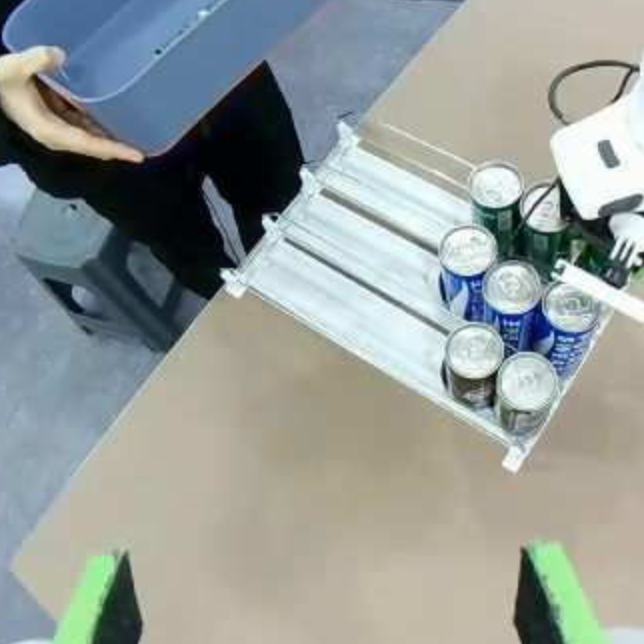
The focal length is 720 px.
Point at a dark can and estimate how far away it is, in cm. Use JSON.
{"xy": [475, 347], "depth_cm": 61.2}
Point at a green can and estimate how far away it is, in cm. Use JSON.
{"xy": [497, 183], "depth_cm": 64.1}
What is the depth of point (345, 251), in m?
0.802
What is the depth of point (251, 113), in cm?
102.1
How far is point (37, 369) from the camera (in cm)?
187.5
